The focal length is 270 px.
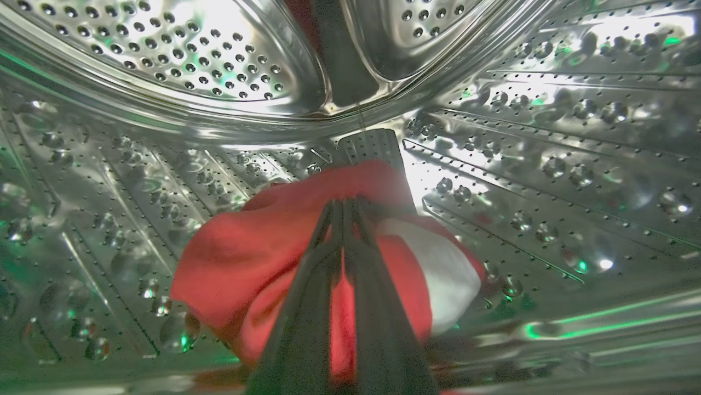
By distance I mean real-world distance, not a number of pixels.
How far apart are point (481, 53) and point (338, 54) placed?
15.2 centimetres

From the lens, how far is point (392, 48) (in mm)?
292

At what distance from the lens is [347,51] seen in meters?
0.283

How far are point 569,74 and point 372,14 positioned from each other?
0.619 feet

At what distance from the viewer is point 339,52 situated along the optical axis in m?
0.283

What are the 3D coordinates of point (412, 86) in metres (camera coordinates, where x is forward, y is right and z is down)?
(0.314, 0.074, -0.121)

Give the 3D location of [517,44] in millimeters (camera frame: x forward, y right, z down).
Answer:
(265, 170, -147)

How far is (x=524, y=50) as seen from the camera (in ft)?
0.858

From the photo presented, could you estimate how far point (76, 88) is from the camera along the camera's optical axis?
22.8 cm

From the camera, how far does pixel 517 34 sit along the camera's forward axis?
26.2 cm

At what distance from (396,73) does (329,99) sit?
8.2cm

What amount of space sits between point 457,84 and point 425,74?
0.038 metres

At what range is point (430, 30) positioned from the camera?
0.281 metres

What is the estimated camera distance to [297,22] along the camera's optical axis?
9.96 inches

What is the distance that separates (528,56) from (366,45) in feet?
0.533

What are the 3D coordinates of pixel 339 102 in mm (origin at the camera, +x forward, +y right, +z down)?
(319, -11, -103)

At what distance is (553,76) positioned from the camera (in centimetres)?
24.2
